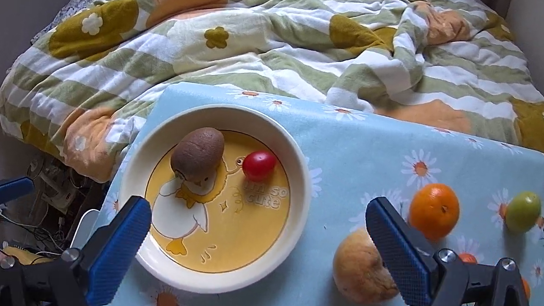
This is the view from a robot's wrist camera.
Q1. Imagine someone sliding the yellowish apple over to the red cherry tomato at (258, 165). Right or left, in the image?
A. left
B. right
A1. A.

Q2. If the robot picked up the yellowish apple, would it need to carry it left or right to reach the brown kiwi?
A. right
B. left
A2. B.

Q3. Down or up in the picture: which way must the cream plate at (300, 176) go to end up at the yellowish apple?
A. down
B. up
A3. A.

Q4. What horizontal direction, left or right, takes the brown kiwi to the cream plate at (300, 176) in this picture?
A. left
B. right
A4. B.

